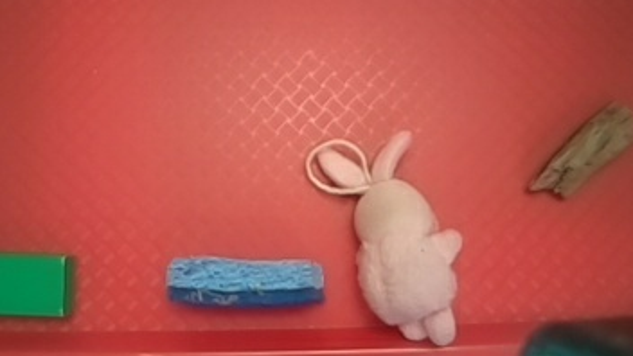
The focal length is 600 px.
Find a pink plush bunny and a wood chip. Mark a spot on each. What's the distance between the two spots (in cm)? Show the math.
Pink plush bunny: at (403, 258), depth: about 27.9 cm
Wood chip: at (587, 151), depth: about 30.2 cm
Difference in the image plane: about 11.2 cm
Depth difference = 30.2 - 27.9 = 2.3 cm
Straight-line distance = sqrt(difference in the image plane^2 + depth difference^2) = sqrt(11.2^2 + 2.3^2) = 11.4 cm
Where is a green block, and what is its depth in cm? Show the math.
Position in the image: (8, 284)
Opposite edges: (6, 317), (9, 254)
Size in pixels = sqrt((9 - 6)^2 + (317 - 254)^2) = 63 px
Physical size: about 3.1 cm
Distance from the camera = focal length * physical size / size in pixels = 600 * 3.1 / 63 = 29.5 cm
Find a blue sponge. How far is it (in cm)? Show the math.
Position in the image: (245, 281)
Opposite edges: (166, 281), (322, 285)
Size in pixels = sqrt((322 - 166)^2 + (285 - 281)^2) = 156 px
Physical size: about 7.5 cm
Distance from the camera = focal length * physical size / size in pixels = 600 * 7.5 / 156 = 28.8 cm
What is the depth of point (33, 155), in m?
0.30
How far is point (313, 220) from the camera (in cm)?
30.4
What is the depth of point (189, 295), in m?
0.29
